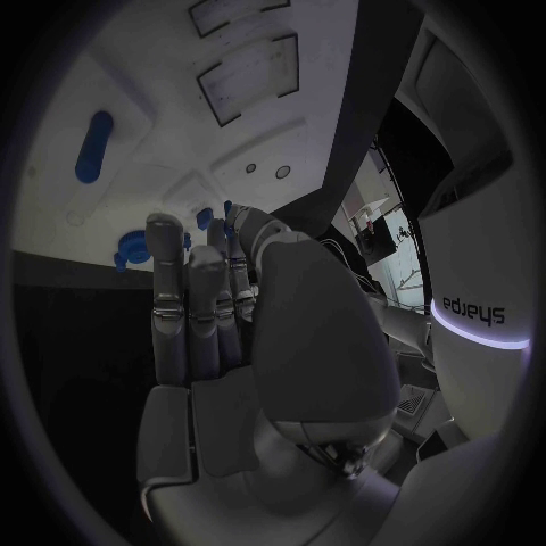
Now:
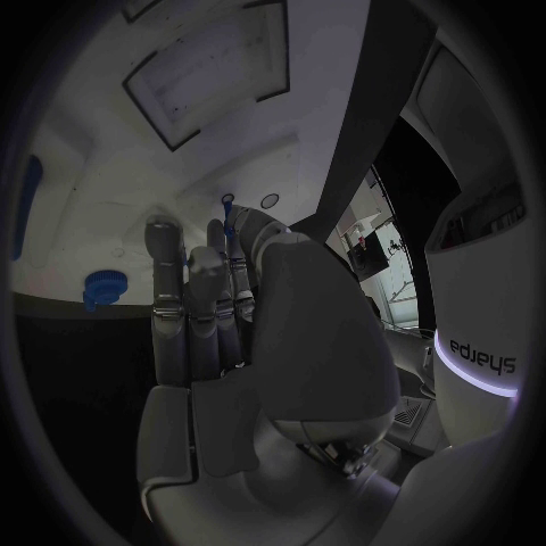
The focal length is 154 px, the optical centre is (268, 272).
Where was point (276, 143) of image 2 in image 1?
[290, 126]
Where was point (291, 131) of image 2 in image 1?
[301, 117]
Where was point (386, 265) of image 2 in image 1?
[394, 250]
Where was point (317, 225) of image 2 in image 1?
[324, 200]
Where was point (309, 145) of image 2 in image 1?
[315, 127]
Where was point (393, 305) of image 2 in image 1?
[400, 292]
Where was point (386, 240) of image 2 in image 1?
[394, 226]
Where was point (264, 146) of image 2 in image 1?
[281, 127]
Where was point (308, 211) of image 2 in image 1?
[315, 184]
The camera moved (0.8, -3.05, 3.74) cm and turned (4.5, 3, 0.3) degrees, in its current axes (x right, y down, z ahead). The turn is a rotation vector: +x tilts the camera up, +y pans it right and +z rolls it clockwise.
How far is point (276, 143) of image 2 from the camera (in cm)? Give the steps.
In image 1: (290, 126)
Lens distortion: too large to triangulate
Depth ~ 10.0 cm
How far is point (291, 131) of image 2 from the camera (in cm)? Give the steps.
In image 1: (301, 117)
Lens distortion: too large to triangulate
Depth ~ 9.3 cm
